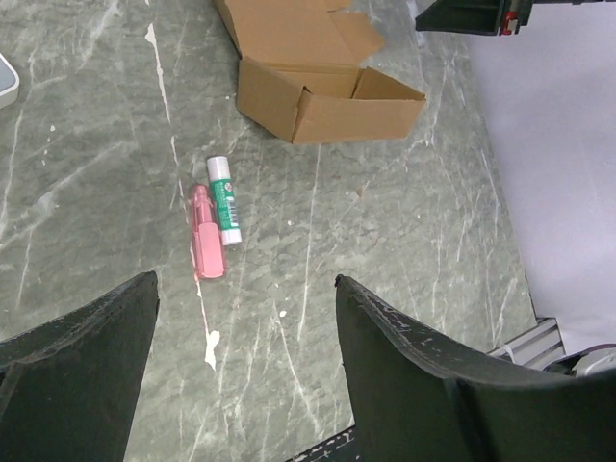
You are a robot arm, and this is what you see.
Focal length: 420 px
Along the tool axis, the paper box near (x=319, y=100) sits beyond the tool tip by twenty-three centimetres.
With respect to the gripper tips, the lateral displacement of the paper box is five centimetres right.
